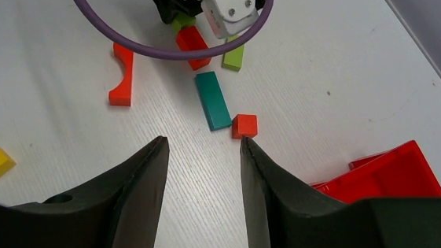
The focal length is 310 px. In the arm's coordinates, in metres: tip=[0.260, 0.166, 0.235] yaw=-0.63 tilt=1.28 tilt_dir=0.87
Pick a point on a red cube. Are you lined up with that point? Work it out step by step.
Red cube: pixel (244, 125)
Spot straight below the gripper: (164, 195)
Error right in the image ≈ 0.089 m
Error up in the image ≈ 0.082 m
Image right, in the arm's axes = (cos(yaw), sin(yaw)) = (cos(-0.63), sin(-0.63)) = (0.808, -0.589)
Image up, in the arm's axes = (-sin(yaw), cos(yaw)) = (0.589, 0.808)
Move = error right × image right + error up × image up = 0.089 × (0.808, -0.589) + 0.082 × (0.589, 0.808) = (0.120, 0.014) m
Goal = tip + move = (0.260, 0.166) + (0.120, 0.014) = (0.380, 0.180) m
Distance to move = √(0.120² + 0.014²) = 0.121 m
Lined up (within 0.02 m)? 0.121 ≥ 0.02, so no
